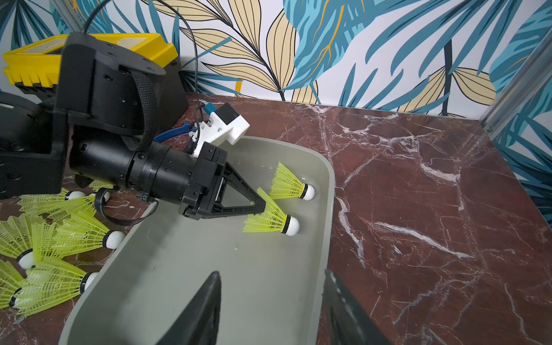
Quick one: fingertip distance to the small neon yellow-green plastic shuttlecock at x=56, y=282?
35.4 cm

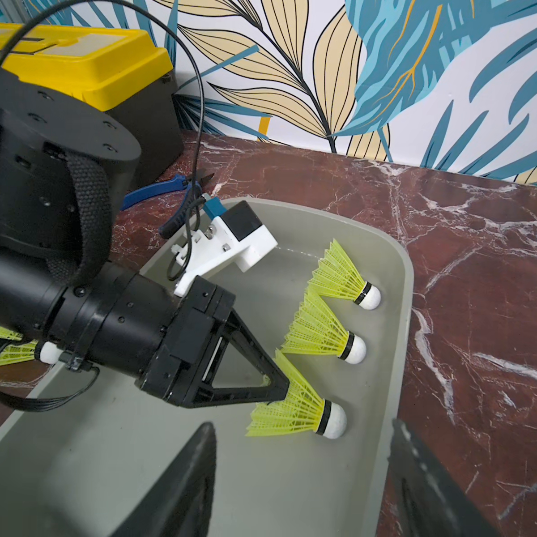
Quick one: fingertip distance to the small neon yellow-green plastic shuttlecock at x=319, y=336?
19.0 cm

